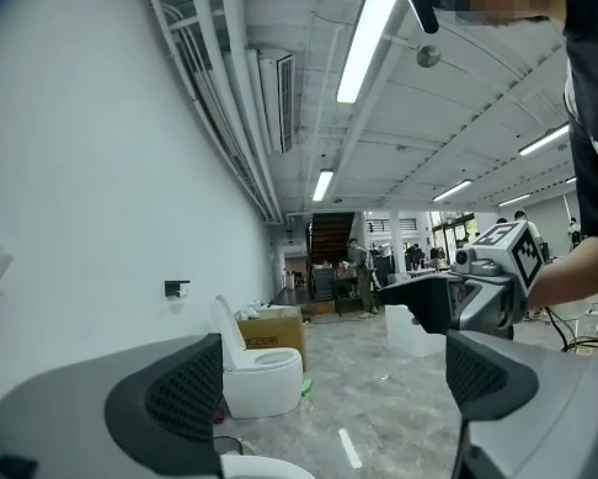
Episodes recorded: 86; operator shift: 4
Guess how far the spot at pixel (359, 138) is from the lens. -> 8.2 feet from the camera.
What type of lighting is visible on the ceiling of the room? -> Long, bright white strip lights.
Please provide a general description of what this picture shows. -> The picture shows a large indoor workspace seen between two dark gripper jaws, with a white toilet beside a wall, a person's arm with a handheld device on the right, and people in the background.
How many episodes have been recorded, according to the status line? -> 86 episodes
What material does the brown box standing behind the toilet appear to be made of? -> The brown box appears to be made of cardboard.
